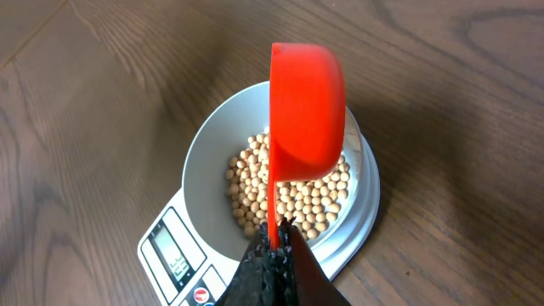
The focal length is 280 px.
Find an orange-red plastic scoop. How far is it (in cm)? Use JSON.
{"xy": [307, 79], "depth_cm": 9.9}
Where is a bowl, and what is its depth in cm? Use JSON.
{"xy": [236, 121], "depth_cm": 21.1}
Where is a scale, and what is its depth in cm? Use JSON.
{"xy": [189, 271], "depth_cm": 23.2}
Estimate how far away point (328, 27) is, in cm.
30.5
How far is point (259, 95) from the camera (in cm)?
19.9
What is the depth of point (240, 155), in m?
0.218
